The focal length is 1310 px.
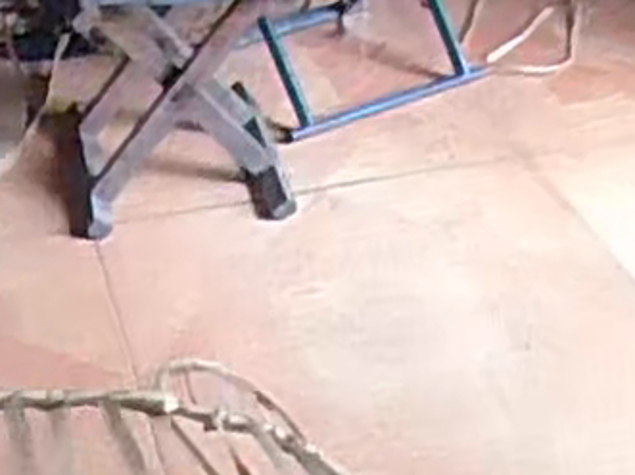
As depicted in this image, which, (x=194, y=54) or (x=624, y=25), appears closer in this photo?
(x=194, y=54)

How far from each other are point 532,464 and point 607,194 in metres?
0.55

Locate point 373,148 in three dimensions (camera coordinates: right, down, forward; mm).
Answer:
(74, -122, 1809)

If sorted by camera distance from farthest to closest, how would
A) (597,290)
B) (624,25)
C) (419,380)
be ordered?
(624,25), (597,290), (419,380)

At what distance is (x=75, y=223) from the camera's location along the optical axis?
158.3 centimetres

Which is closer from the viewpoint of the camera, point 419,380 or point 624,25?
point 419,380

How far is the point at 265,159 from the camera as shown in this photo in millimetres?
1671

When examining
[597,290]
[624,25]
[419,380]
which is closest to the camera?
[419,380]

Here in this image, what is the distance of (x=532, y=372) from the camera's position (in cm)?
144.0

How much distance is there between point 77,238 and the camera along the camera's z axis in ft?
5.20

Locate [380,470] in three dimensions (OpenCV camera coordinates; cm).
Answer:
(5.8, 22.2, 127.0)

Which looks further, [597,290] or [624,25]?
[624,25]

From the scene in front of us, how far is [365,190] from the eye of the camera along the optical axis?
168.3cm

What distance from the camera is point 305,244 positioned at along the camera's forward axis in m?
1.59

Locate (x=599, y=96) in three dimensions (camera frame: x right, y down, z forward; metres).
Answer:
(0.402, -0.205, 1.953)

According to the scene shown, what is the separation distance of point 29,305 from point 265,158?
0.38 meters

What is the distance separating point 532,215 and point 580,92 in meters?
0.35

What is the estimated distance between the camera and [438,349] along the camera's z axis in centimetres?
146.4

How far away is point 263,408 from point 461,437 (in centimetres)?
70.6

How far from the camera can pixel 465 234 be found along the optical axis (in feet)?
5.38

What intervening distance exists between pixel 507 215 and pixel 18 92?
0.70m

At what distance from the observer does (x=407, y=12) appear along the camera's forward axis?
1968mm

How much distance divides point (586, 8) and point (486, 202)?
53.7 centimetres
